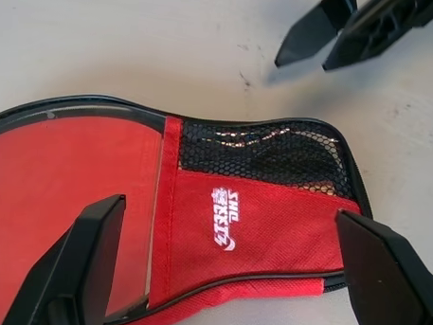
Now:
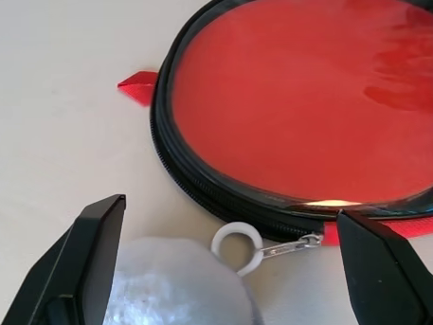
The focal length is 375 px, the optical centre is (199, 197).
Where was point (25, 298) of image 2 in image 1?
on the gripper
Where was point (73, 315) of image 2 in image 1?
on the gripper
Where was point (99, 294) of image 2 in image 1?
on the gripper
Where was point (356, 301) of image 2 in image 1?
on the gripper
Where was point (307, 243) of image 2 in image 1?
out of view
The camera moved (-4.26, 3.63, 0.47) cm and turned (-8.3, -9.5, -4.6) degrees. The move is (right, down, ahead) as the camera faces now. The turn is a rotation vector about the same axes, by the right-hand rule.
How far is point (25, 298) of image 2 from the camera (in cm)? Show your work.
Same point in image 1: it moves with the camera, so can't triangulate
Estimated depth ≈ 7.7 cm
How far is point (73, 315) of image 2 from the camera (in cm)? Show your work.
Same point in image 1: it moves with the camera, so can't triangulate
Estimated depth ≈ 8.0 cm
